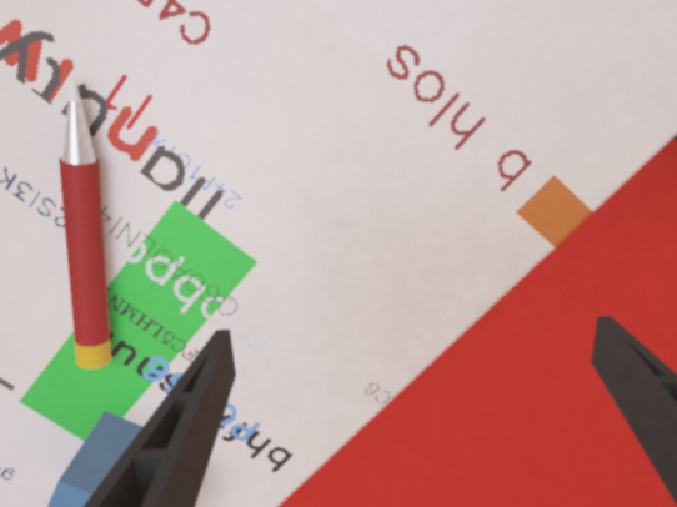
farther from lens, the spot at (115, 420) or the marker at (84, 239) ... the spot at (115, 420)
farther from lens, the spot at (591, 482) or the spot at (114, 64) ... the spot at (591, 482)
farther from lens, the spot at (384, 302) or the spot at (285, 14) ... the spot at (384, 302)
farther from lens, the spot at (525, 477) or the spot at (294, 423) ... the spot at (525, 477)
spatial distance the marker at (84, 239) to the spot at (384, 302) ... 4.3 inches
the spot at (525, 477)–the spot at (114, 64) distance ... 42.0 inches
